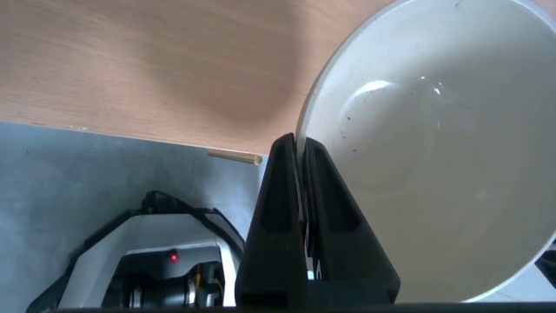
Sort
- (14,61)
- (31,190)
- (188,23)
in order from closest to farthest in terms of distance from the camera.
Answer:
(14,61) < (188,23) < (31,190)

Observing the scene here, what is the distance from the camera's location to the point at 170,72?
15.9 cm

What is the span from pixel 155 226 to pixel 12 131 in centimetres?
41.5

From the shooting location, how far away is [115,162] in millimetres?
809

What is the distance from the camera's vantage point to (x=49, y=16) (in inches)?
4.98

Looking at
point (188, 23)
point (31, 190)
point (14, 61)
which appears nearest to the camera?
point (14, 61)

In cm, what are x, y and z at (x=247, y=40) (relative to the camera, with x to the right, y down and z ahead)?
(-1.9, -7.8, 18.6)

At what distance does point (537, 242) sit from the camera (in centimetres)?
16.0

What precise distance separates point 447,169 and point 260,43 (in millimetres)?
154

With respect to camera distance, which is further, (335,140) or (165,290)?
(165,290)

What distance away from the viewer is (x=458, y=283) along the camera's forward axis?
0.164m

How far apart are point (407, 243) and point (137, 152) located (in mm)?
830

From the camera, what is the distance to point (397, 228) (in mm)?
186

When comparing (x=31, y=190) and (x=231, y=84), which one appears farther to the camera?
(x=31, y=190)

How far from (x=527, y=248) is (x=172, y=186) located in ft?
2.928

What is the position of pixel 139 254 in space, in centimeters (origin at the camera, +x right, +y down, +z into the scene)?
(-32.7, 22.6, 67.0)

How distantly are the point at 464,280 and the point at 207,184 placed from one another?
888 mm

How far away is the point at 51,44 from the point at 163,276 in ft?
2.330

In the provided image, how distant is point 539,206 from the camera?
0.163 m

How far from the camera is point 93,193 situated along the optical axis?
0.787m

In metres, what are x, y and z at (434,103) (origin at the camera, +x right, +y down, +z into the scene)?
(0.106, -0.038, 0.188)

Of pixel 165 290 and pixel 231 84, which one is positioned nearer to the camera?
pixel 231 84

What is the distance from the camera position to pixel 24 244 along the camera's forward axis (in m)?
0.717
